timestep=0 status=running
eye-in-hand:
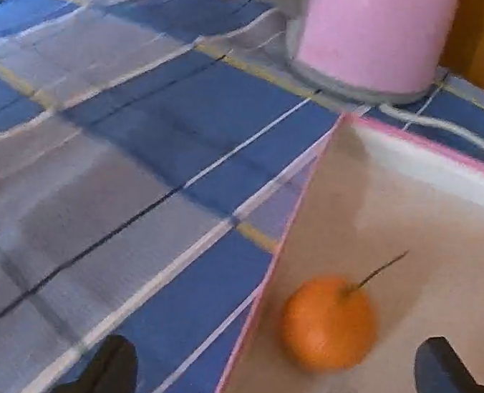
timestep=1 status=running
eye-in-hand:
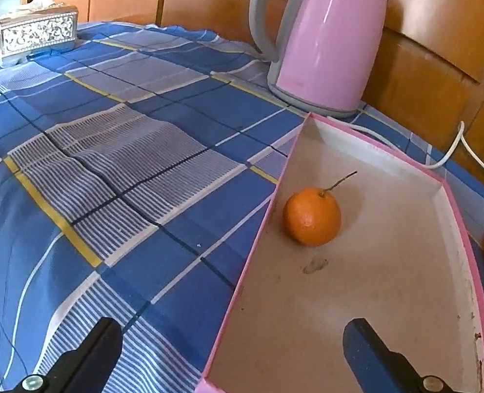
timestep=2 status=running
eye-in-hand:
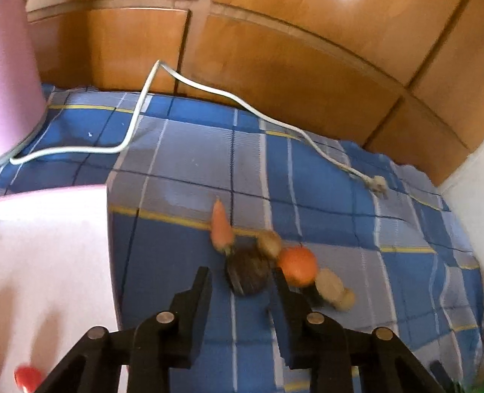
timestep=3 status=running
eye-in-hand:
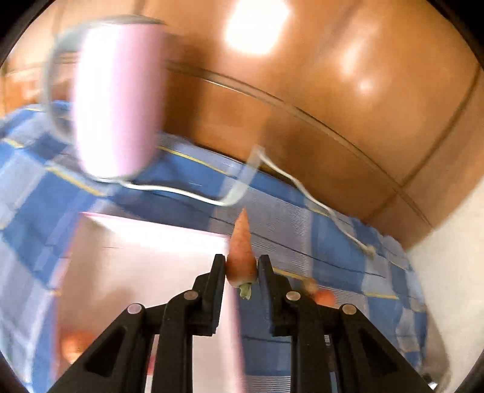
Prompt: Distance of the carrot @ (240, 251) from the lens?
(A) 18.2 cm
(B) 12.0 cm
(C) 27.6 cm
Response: B

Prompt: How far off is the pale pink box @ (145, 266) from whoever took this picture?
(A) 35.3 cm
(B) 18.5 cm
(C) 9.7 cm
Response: B

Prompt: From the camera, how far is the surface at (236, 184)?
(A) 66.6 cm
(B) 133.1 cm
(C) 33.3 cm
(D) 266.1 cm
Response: C

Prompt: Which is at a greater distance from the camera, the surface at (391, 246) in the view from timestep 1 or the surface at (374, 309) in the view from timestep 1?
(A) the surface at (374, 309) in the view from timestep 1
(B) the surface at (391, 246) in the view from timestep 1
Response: B

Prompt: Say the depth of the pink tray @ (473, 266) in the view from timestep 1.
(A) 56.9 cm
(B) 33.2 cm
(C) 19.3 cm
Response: C

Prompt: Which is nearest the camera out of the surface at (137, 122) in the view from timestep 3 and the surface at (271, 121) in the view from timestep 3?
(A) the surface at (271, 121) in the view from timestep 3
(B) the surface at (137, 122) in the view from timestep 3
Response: B

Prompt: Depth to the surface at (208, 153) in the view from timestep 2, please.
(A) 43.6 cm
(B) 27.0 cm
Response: B

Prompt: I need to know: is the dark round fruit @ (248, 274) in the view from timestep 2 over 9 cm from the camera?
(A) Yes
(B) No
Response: A

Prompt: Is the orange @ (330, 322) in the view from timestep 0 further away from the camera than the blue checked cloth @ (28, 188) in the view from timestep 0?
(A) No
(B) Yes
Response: A

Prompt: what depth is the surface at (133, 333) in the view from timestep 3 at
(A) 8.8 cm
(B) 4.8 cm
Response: B

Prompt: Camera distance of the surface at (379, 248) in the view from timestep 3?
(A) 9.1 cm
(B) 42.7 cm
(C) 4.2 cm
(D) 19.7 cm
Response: B

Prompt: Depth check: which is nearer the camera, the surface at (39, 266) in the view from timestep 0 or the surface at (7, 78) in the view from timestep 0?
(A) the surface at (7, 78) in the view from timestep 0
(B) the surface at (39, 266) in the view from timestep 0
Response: B

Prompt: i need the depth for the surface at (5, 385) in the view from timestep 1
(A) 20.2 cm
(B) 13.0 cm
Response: B

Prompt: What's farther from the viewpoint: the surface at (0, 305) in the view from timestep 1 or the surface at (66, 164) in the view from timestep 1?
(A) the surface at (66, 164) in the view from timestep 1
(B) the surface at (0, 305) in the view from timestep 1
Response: A

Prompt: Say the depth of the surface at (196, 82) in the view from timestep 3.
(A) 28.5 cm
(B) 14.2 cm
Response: A

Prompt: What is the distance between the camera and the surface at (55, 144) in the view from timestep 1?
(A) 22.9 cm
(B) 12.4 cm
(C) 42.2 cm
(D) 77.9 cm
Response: A

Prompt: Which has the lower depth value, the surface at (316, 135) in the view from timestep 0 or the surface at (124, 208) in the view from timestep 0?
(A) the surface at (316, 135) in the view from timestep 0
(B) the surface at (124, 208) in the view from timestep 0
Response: B

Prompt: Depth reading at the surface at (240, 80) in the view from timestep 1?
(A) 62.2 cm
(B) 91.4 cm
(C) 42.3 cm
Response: C

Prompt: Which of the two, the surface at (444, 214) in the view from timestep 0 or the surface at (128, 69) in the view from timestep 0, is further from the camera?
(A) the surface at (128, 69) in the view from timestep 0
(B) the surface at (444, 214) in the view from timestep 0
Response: A

